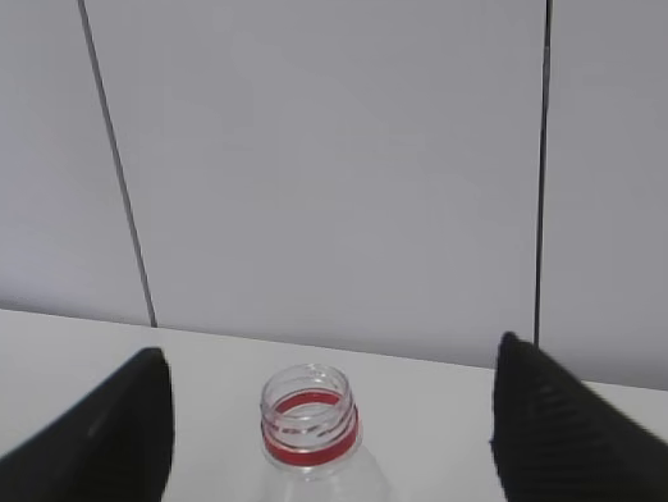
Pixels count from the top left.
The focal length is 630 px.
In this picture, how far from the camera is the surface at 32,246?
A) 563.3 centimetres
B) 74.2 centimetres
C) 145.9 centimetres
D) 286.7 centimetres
B
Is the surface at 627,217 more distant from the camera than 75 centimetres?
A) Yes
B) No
B
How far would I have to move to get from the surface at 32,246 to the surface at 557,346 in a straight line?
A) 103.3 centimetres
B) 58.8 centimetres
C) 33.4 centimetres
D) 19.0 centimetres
B
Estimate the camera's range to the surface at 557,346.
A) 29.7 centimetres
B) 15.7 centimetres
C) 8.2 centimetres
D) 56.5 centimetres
D
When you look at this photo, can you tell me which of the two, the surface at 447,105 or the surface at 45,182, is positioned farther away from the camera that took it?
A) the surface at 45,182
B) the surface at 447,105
A
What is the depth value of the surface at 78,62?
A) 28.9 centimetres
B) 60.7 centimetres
B
